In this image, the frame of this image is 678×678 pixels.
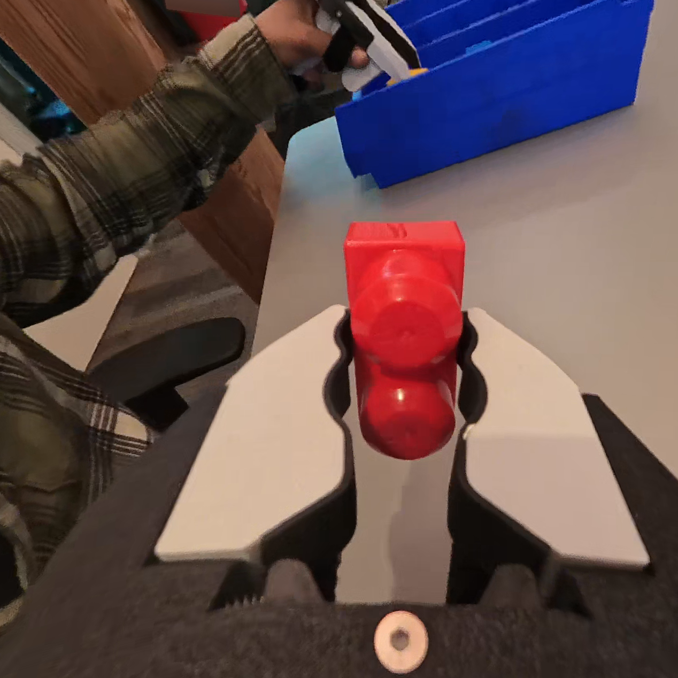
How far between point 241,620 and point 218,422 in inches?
1.60

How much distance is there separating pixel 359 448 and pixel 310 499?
0.242m

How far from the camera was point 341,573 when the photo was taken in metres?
0.261

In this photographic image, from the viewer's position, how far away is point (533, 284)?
0.315 metres

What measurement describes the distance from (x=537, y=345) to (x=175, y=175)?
42.0cm

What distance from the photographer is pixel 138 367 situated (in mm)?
582

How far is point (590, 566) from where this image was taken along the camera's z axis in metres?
0.056

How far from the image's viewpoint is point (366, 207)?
0.477m

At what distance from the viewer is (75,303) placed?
0.515 m

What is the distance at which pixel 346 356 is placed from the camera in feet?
0.413

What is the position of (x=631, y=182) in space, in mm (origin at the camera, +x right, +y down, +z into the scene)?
(244, -131, 327)

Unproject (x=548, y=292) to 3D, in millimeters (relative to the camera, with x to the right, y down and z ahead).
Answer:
(159, -35, 305)

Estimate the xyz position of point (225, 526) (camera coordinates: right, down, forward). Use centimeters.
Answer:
(-1.6, 2.8, 6.8)

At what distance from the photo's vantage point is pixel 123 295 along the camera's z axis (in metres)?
2.308

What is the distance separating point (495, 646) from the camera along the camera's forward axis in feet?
0.152

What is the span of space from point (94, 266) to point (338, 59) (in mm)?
335
